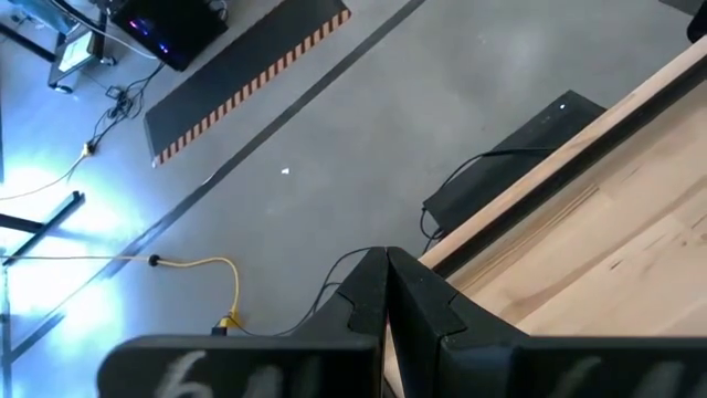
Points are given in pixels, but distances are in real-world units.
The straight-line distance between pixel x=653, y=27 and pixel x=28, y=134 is 4.25m.
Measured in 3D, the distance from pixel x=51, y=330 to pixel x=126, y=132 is 1.32m.
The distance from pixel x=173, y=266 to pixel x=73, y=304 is 0.80m.
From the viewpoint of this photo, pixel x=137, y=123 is 2.44m away.
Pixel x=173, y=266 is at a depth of 1.88m.
